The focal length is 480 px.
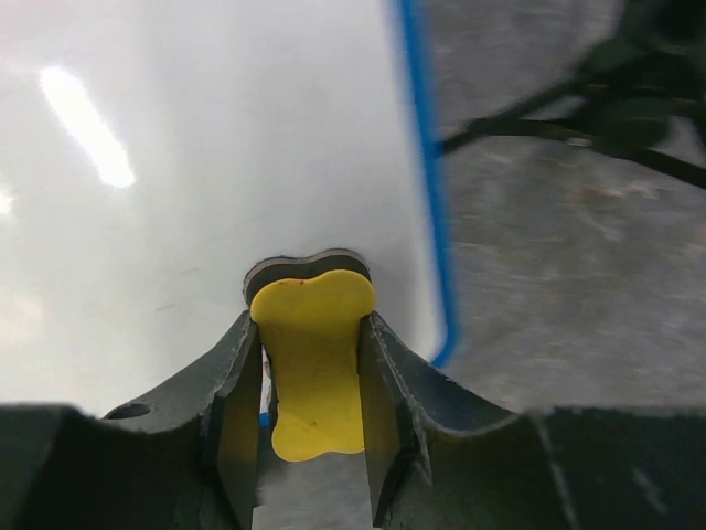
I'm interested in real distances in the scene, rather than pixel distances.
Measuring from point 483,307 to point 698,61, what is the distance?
108 millimetres

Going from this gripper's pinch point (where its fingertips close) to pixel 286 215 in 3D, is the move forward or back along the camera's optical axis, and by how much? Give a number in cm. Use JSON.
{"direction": "forward", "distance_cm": 5.7}

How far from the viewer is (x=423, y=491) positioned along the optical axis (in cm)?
6.8

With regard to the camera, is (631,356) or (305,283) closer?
(305,283)

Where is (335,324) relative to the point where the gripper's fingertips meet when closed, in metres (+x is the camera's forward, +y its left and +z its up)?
(-0.015, -0.008, 0.001)

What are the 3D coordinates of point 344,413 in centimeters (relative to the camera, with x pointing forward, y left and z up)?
(14.6, 0.3, -4.6)

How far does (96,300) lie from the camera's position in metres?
0.204

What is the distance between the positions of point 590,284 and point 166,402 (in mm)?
186

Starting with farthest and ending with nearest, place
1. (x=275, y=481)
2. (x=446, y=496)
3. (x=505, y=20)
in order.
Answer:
(x=505, y=20) → (x=275, y=481) → (x=446, y=496)

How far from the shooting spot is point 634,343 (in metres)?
0.203

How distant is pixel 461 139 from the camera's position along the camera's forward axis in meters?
0.222

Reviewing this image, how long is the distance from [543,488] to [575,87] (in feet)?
0.519

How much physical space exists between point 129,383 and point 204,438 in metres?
0.155

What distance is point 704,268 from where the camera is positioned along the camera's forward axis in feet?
0.686

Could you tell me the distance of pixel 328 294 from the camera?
0.430 feet

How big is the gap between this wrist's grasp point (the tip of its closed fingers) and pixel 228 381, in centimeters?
6.1

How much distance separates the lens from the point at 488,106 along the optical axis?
0.741 ft

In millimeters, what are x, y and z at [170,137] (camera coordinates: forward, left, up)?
(207, 81, 57)

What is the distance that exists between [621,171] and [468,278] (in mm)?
84

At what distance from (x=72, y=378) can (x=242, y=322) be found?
4.88 inches

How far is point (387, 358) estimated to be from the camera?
0.104m

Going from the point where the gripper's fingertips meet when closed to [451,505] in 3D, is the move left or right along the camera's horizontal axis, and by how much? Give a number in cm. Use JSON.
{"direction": "right", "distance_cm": 2.5}

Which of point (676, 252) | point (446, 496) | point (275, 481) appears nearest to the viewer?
point (446, 496)

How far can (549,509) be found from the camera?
0.040m

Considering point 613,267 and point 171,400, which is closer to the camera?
point 171,400

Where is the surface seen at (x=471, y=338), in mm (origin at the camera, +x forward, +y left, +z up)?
(203, -49, -31)
